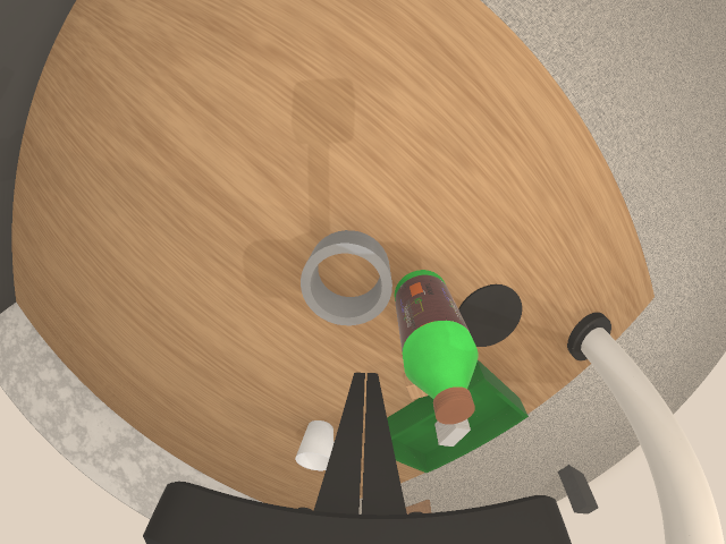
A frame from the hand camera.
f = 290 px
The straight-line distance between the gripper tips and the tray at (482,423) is 17.3 inches.
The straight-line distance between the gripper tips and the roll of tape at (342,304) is 7.4 inches.
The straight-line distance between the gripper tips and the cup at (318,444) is 13.7 inches.
